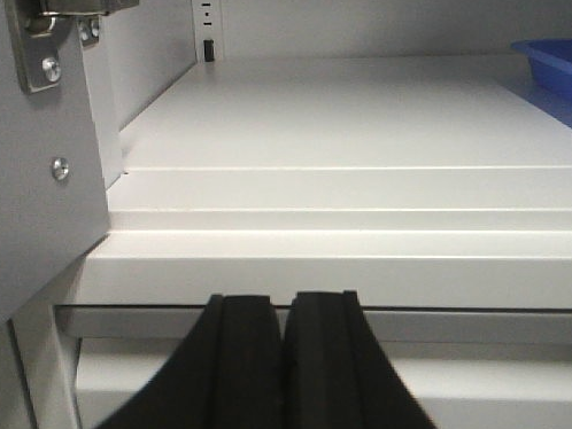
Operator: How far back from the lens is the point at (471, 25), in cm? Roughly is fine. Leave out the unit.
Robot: 63
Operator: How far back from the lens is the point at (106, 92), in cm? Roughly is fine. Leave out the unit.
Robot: 29
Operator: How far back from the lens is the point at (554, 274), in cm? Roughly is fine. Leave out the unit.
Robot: 23
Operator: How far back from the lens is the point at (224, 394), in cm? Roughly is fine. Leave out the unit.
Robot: 9
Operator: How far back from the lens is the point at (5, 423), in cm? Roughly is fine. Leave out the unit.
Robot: 28
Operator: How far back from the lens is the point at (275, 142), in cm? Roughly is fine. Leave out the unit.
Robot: 36
